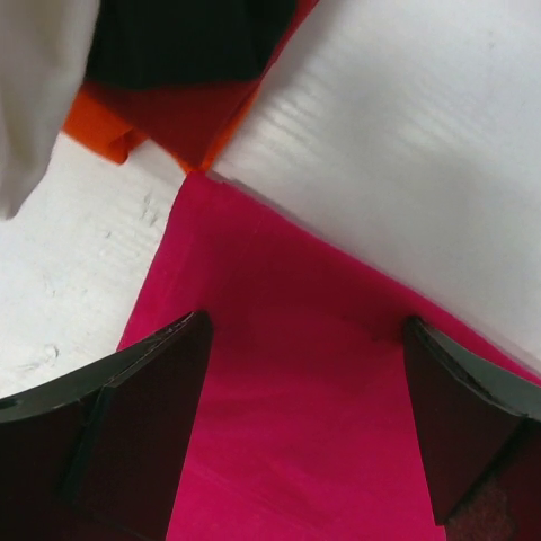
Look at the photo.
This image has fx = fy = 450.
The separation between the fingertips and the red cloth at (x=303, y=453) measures 5.5 centimetres.
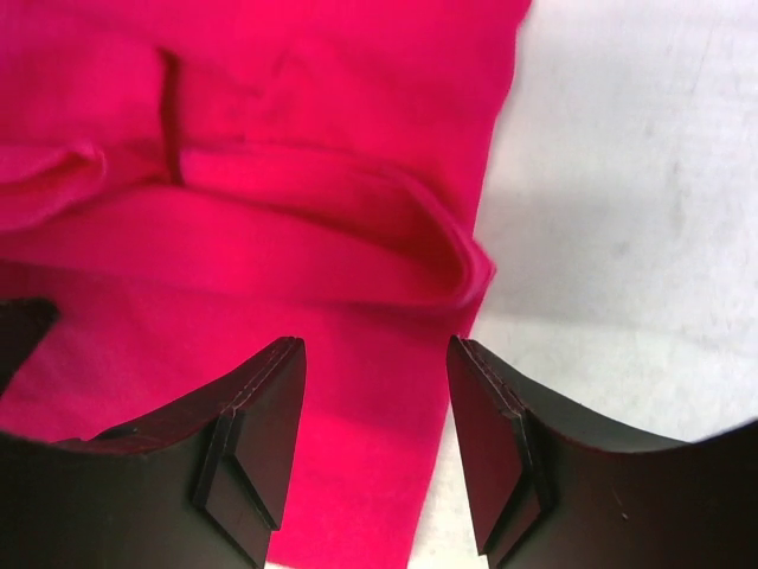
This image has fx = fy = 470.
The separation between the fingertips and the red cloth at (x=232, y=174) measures 7.0 centimetres.
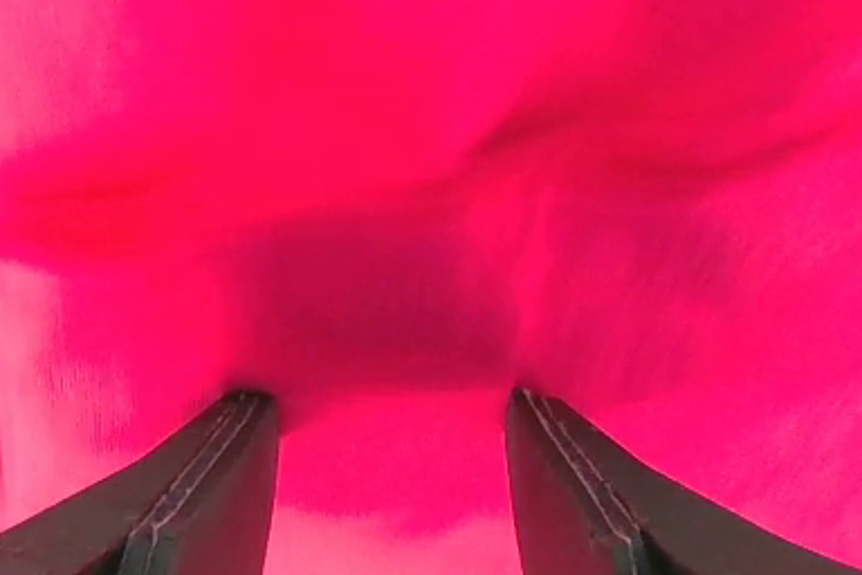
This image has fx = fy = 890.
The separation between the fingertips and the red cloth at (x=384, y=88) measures 5.6 centimetres.
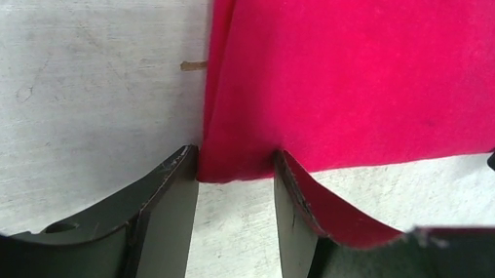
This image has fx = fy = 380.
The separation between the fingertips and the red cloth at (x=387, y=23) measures 8.4 centimetres.
